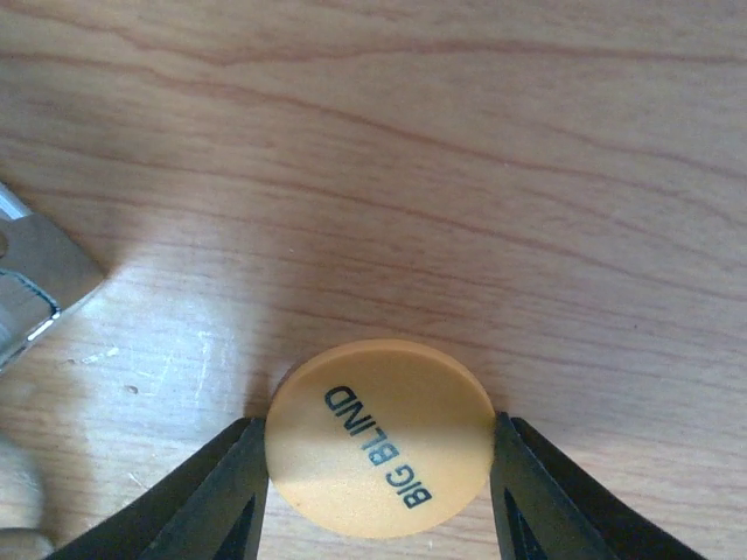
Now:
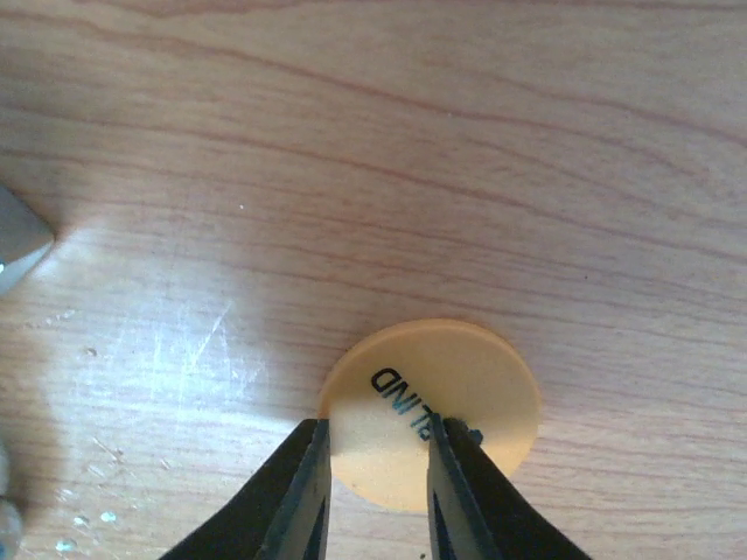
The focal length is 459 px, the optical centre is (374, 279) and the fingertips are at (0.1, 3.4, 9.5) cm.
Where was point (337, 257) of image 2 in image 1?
[385, 302]
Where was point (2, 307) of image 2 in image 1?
[49, 344]
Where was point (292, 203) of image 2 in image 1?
[343, 248]
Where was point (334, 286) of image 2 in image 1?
[376, 330]
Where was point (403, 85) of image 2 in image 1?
[461, 135]
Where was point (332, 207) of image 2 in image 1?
[382, 252]
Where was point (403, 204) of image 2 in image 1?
[454, 251]
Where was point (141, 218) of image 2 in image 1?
[191, 260]
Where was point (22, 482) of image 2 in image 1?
[56, 515]
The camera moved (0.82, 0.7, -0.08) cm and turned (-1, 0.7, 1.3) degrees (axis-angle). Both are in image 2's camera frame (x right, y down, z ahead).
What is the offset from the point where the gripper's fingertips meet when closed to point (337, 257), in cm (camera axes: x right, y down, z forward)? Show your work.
Match in image 1: (385, 302)
Lens distortion: small
Without the rotation = (385, 302) rotated by (1, -0.7, -1.3) degrees = (380, 294)
Disparity in x = 380 − 337 = 43 px
Pixels from centre = 380 − 374 = 6 px
Depth = (focal length × move right − pixels from centre × move ahead) / disparity = (459 × 0.82 − 6 × (-0.08)) / 43 = (376.38 − (-0.48)) / 43 = 376.86 / 43 = 8.8 cm
Right of the camera = (x − centre x) × depth / focal length = (337 − 374) × 8.8 / 459 = -0.7 cm
Down from the camera = (y − centre y) × depth / focal length = (257 − 279) × 8.8 / 459 = -0.4 cm
From the fingertips = (right, down, depth) − fingertips = (-0.7, -0.4, 8.8) − (0.1, 3.4, 9.5) = (-0.8, -3.8, -0.7) cm
Would closing now pinch that exact spot? no
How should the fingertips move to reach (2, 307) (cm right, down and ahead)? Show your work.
Match in image 1: (49, 344)
Lens distortion: small
Without the rotation = (49, 344) rotated by (1, -0.7, -1.3) degrees = (43, 344)
Disparity in x = 43 − 2 = 41 px
Pixels from centre = 43 − 374 = -331 px
Depth = (focal length × move right − pixels from centre × move ahead) / disparity = (459 × 0.82 − (-331) × (-0.08)) / 41 = (376.38 − 26.48) / 41 = 349.9 / 41 = 8.5 cm
Right of the camera = (x − centre x) × depth / focal length = (2 − 374) × 8.5 / 459 = -6.9 cm
Down from the camera = (y − centre y) × depth / focal length = (307 − 279) × 8.5 / 459 = 0.5 cm
From the fingertips = (right, down, depth) − fingertips = (-6.9, 0.5, 8.5) − (0.1, 3.4, 9.5) = (-7.0, -2.9, -1.0) cm
Would closing now pinch that exact spot? no
